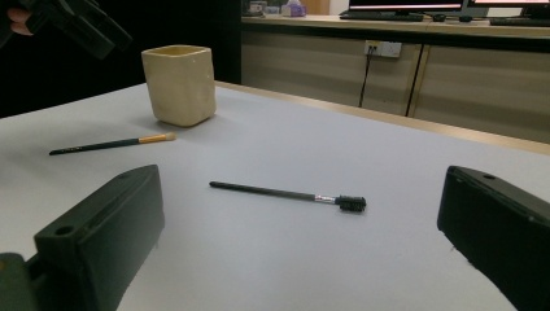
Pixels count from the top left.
the cup at (178, 68) est. width: 10 cm.
camera-to-cup at (178, 68) distance: 39 cm.
